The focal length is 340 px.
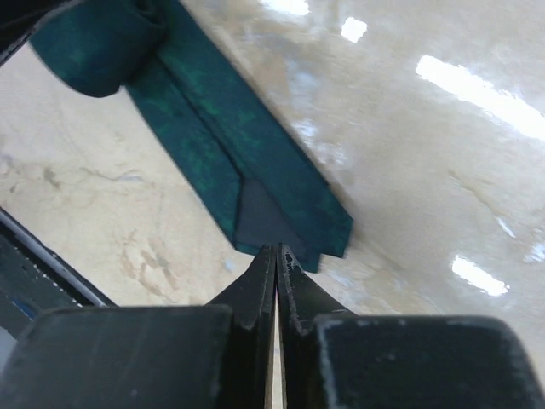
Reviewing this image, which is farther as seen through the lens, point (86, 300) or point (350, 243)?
point (86, 300)

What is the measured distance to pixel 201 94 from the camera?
0.20 m

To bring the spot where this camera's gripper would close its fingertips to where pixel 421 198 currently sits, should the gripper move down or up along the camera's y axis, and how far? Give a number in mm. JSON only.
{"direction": "up", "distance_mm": 24}

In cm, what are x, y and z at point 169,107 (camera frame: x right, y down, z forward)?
(-7.3, -6.7, 21.9)

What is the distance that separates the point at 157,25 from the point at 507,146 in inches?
7.80

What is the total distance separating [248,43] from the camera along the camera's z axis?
193 mm

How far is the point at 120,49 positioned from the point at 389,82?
0.15 m

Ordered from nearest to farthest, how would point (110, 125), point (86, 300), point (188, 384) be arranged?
point (188, 384) → point (110, 125) → point (86, 300)

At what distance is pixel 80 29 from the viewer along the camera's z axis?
17.6 centimetres

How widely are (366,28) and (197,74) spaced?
0.10 m

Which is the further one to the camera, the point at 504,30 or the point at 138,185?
the point at 138,185

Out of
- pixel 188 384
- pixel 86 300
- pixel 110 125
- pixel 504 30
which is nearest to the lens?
pixel 188 384

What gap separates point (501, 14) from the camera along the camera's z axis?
0.478 ft

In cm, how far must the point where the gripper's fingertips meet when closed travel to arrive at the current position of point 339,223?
5.8

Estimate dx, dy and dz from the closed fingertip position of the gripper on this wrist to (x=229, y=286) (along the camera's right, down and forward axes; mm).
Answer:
(-13, 4, -55)

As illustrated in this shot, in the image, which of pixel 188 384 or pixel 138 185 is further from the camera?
pixel 138 185

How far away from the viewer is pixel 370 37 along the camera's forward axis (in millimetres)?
168

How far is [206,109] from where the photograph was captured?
8.12 inches

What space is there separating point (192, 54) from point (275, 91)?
0.06 metres

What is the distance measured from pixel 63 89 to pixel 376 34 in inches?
9.35

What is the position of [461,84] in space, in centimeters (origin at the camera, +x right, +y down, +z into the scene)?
(8.7, -5.9, 15.7)

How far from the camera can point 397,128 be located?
0.17m

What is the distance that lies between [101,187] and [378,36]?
22.9 cm

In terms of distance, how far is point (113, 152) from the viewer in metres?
0.26

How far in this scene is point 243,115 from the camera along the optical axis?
197 millimetres

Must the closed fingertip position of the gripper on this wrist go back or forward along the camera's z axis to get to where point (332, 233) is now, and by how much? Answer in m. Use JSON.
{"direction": "forward", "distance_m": 0.047}

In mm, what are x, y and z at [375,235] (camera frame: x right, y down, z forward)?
(55, 15, 191)
